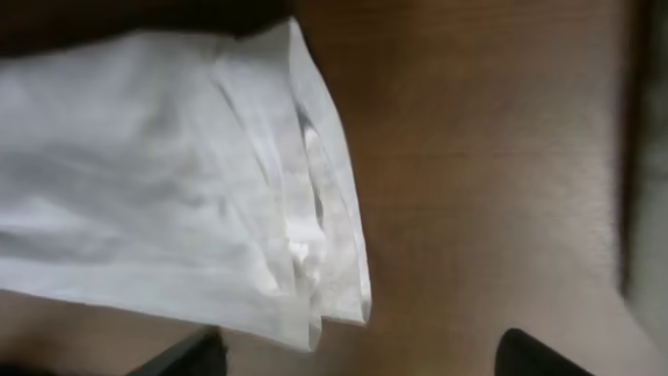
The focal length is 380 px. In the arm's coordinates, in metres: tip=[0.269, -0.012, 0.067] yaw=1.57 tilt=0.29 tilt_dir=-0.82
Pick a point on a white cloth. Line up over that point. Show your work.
White cloth: at (176, 204)
Going straight down, the gripper lands at: (401, 182)
Gap right in the picture ≈ -0.109 m
Gap up in the picture ≈ -0.023 m
Picture right, in the arm's axes = (cos(yaw), sin(yaw)) = (cos(1.57), sin(1.57)) = (0.001, 1.000)
Picture up, in the arm's axes = (-sin(yaw), cos(yaw)) = (-1.000, 0.001)
Move = gap right * picture right + gap up * picture up = -0.109 * (0.001, 1.000) + (-0.023) * (-1.000, 0.001) = (0.023, -0.109) m
Goal = tip + move = (0.269, -0.012) + (0.023, -0.109) = (0.292, -0.121) m
Distance to move = sqrt(0.023^2 + (-0.109)^2) = 0.111 m
Already lined up (within 0.02 m)? 0.111 >= 0.02, so no
